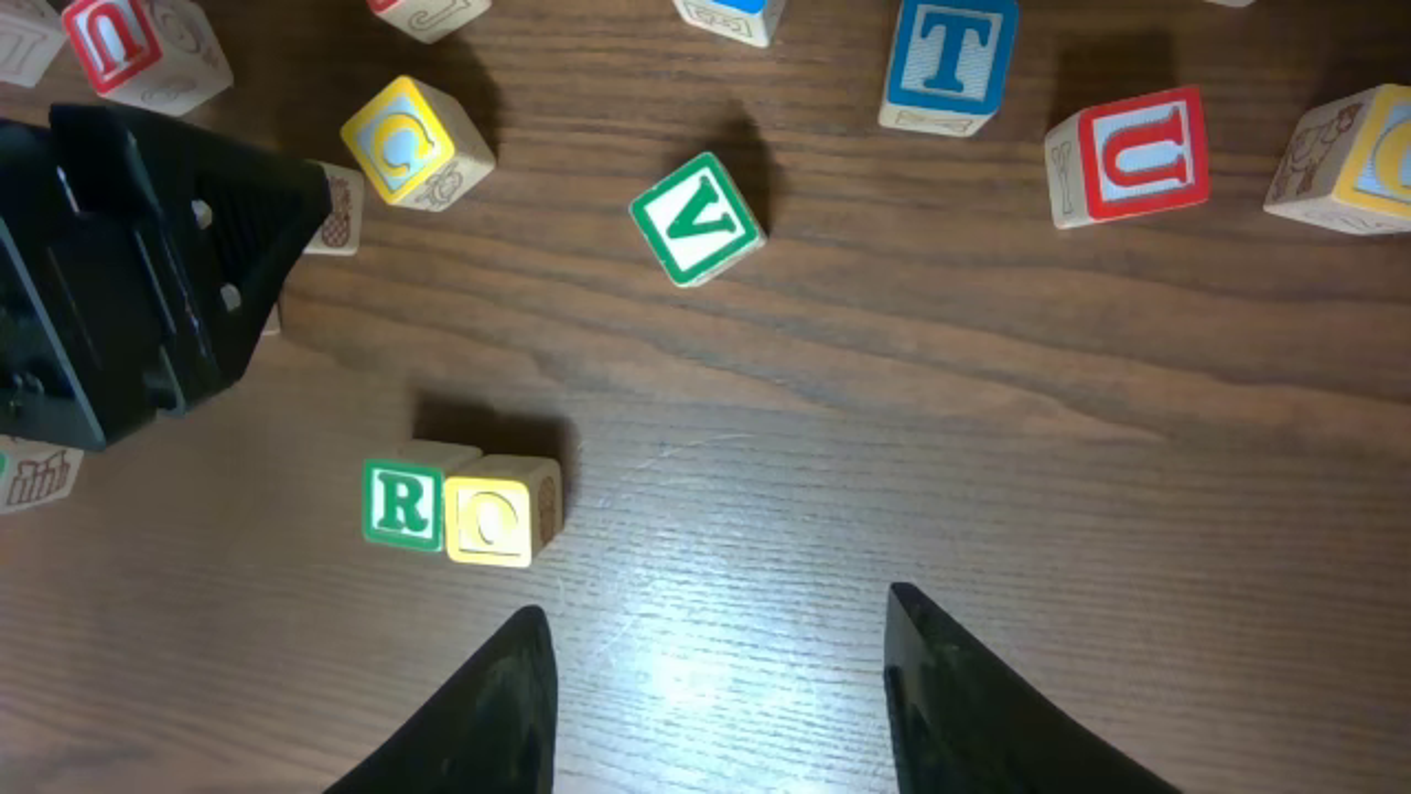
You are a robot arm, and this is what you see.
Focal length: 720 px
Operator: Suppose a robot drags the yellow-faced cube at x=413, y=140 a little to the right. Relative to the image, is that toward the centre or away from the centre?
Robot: Toward the centre.
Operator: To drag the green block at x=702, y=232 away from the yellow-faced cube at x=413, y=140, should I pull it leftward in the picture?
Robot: No.
